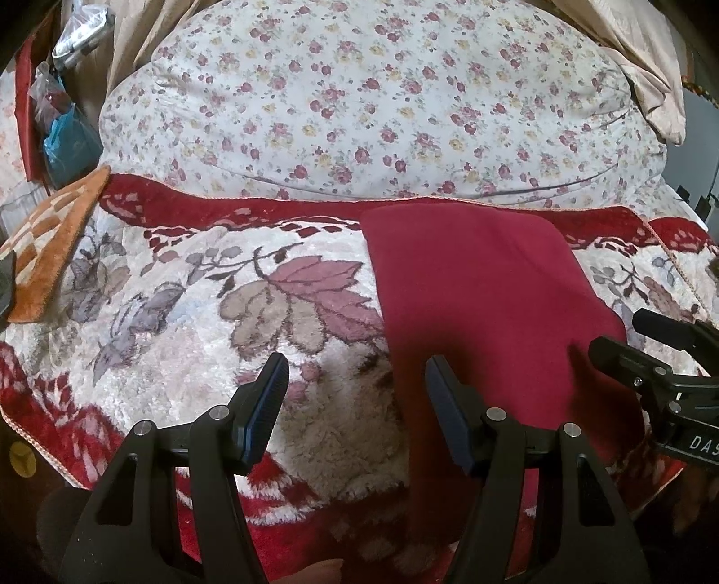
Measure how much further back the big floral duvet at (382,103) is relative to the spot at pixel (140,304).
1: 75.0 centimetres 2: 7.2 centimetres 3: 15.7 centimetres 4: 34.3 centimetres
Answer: 3: 15.7 centimetres
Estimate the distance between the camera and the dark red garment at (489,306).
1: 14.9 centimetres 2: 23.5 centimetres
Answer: 1: 14.9 centimetres
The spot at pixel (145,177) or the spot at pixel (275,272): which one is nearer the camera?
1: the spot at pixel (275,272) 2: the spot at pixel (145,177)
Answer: 1: the spot at pixel (275,272)
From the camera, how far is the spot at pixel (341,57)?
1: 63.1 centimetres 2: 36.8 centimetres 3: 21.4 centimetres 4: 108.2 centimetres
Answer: 2: 36.8 centimetres
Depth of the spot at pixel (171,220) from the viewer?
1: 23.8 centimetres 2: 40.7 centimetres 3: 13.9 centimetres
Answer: 2: 40.7 centimetres
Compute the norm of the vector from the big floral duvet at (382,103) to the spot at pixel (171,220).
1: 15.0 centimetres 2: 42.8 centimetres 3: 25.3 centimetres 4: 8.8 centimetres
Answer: 2: 42.8 centimetres
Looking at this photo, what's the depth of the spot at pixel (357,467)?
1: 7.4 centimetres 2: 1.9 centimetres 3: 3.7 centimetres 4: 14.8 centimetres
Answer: 4: 14.8 centimetres
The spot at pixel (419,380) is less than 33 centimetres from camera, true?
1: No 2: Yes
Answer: 2: Yes
